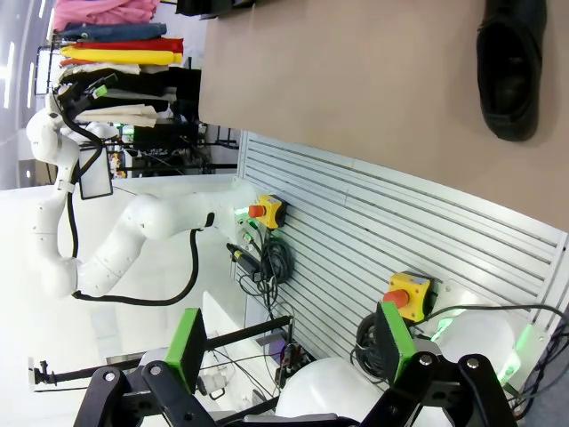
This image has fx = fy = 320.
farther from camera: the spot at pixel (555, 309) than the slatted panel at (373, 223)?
No.
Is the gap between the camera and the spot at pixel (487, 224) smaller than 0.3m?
No.
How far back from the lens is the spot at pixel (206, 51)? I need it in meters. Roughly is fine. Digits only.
0.97
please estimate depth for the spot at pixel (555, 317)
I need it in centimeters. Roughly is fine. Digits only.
38
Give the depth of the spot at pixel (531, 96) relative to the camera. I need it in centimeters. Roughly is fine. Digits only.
24
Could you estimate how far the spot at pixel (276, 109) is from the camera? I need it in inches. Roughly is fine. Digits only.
28
